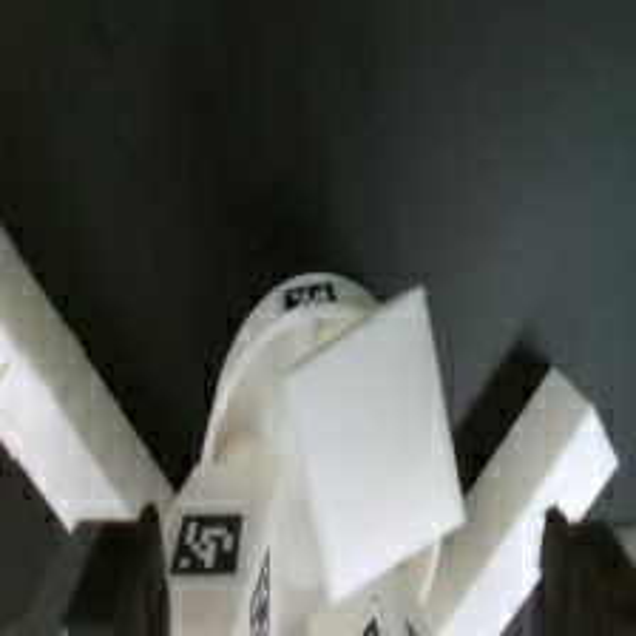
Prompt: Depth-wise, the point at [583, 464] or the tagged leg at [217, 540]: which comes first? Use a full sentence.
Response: Depth-wise, of the point at [583, 464] and the tagged leg at [217, 540], the nearer is the tagged leg at [217, 540].

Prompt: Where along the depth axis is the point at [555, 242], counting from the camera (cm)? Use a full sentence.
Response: From the lens, the point at [555, 242] is about 20.9cm away.

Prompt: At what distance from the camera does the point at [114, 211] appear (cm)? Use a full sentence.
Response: Measured from the camera, the point at [114, 211] is 19.1cm away.

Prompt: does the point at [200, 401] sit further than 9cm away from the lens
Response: Yes.

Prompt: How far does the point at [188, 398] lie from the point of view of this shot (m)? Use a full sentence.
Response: The distance between the lens and the point at [188, 398] is 0.205m.

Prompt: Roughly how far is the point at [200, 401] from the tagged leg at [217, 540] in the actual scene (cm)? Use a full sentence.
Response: The direct distance between the point at [200, 401] and the tagged leg at [217, 540] works out to 6.2cm.

